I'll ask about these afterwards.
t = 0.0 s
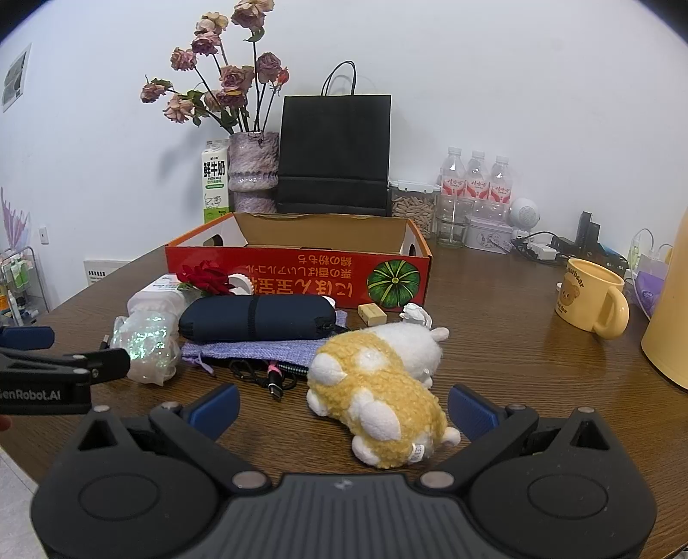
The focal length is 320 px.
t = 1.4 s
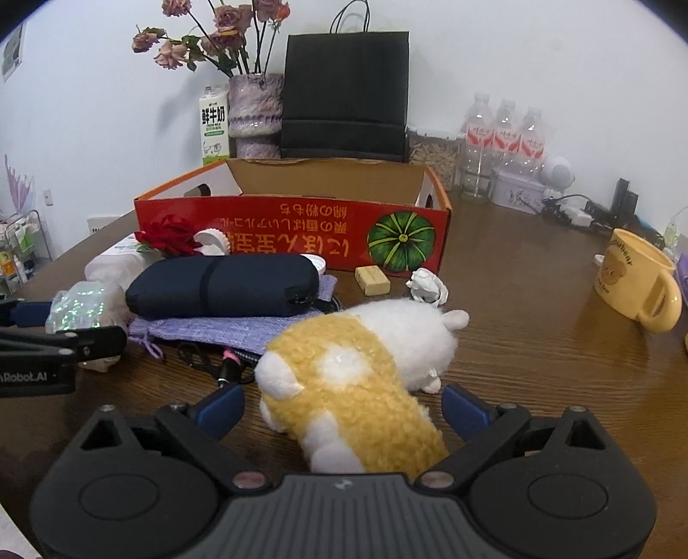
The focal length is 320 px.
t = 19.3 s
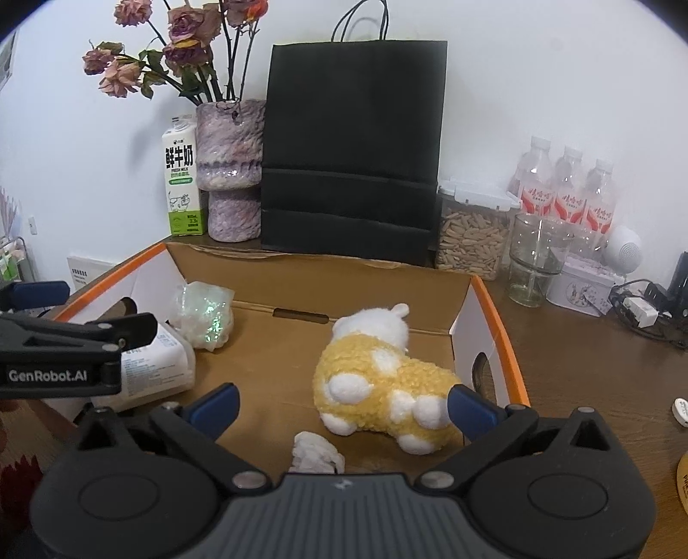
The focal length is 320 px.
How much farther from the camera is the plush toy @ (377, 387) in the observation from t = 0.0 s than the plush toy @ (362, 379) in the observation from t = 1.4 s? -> 2.2 inches
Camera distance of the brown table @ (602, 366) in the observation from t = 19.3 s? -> 10.6 inches
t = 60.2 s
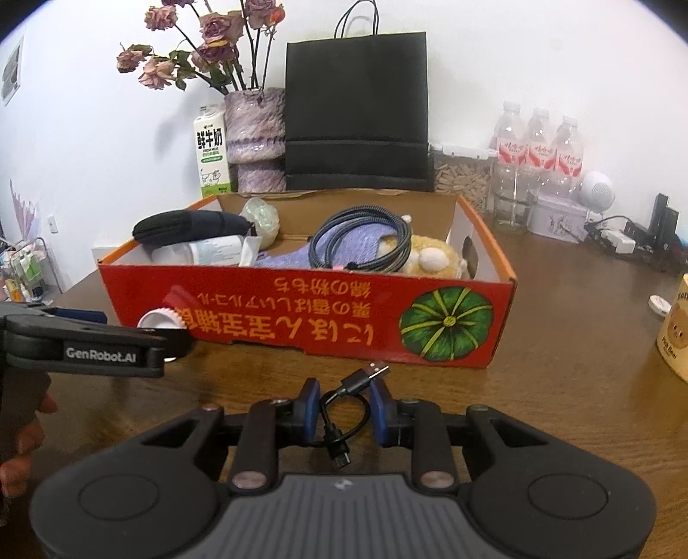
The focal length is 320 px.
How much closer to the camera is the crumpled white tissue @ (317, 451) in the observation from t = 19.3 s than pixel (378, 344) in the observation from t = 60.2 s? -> 1.6 inches
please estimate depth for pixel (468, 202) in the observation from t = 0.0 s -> 26.5 inches
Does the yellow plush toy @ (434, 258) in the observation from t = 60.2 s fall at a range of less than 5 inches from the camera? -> No
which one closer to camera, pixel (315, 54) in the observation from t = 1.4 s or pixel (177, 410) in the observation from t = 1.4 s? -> Pixel (177, 410) in the observation from t = 1.4 s
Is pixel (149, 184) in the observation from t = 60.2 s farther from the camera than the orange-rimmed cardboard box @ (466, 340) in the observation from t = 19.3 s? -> Yes
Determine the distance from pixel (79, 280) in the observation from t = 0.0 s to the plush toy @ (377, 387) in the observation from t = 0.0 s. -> 61.2 inches
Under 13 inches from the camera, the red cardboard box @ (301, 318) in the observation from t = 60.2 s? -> Yes
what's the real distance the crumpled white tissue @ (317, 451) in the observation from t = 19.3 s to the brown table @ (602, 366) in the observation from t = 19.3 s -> 12.7 inches
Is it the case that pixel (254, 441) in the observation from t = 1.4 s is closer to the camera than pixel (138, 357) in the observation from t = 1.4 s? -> Yes
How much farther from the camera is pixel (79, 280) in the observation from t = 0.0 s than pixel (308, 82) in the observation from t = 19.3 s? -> 29.3 inches
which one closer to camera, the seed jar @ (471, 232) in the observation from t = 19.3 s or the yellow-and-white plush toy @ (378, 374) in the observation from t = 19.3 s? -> The yellow-and-white plush toy
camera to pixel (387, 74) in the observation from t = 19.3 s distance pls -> 12.6 inches
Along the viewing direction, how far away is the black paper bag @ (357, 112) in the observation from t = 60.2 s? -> 18.0 inches
